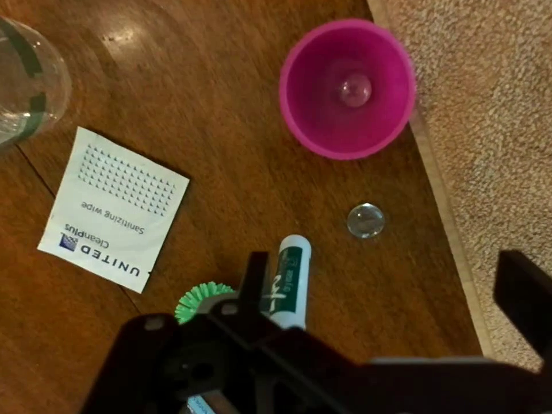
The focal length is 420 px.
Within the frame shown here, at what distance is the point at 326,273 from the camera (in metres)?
0.248

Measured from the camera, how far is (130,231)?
0.817 feet

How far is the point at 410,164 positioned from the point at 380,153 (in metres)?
0.017

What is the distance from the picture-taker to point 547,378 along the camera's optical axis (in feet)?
0.248

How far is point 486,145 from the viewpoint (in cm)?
21.3

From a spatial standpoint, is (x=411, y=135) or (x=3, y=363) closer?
(x=411, y=135)

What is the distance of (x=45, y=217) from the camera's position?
256 mm

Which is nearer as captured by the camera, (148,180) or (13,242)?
(148,180)

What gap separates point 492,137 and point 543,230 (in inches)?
2.49

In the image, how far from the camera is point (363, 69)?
0.207 meters

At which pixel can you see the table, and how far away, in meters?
(240,144), 0.229 meters

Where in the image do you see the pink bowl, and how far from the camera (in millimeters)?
(314, 100), 207 millimeters

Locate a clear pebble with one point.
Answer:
(365, 221)

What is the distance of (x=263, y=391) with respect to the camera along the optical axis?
9.6cm

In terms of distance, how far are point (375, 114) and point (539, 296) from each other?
11.3 centimetres

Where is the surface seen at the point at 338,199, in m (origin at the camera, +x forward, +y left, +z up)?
(0.233, -0.035, 0.004)

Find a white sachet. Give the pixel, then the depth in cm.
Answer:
[114,213], 24.7 cm

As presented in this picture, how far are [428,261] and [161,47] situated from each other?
185 millimetres

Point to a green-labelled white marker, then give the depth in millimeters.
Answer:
[291, 278], 195 millimeters

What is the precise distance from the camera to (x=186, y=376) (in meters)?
0.113

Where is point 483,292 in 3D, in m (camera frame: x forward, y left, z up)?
(0.241, -0.123, -0.051)

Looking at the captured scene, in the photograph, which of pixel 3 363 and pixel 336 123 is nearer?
pixel 336 123
